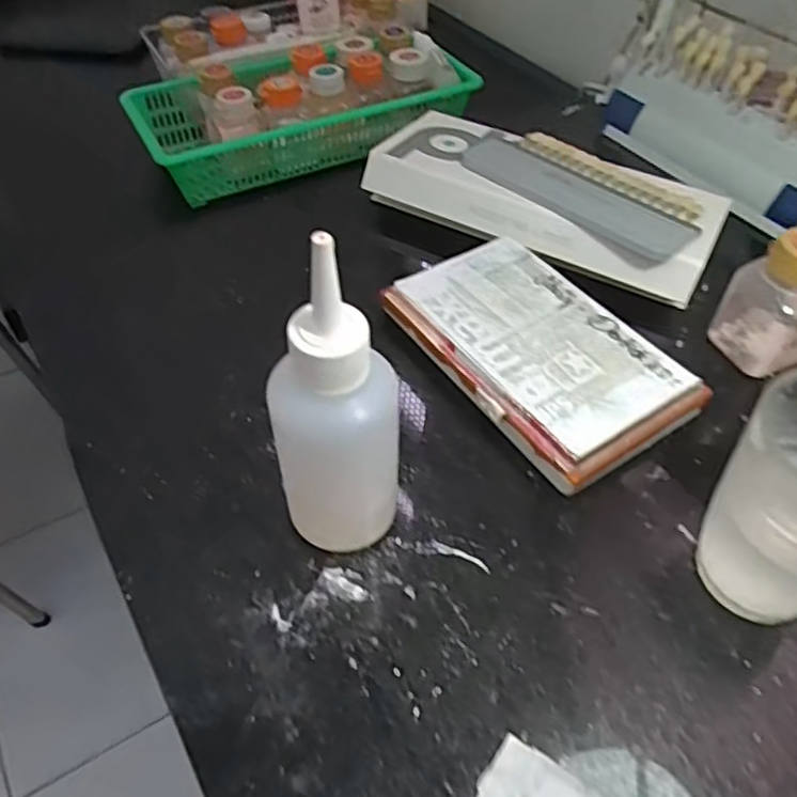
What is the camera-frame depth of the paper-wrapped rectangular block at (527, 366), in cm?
35.6
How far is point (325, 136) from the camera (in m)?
0.577
